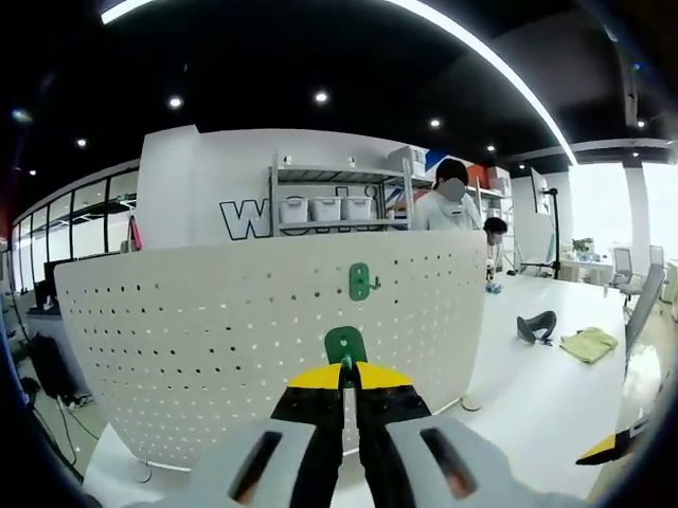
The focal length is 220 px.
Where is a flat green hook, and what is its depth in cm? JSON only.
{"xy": [344, 344], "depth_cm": 13.4}
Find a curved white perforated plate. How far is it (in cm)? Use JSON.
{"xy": [212, 338], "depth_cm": 20.1}
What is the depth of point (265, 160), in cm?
238.8
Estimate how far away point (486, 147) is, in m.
3.30
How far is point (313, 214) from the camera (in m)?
2.20
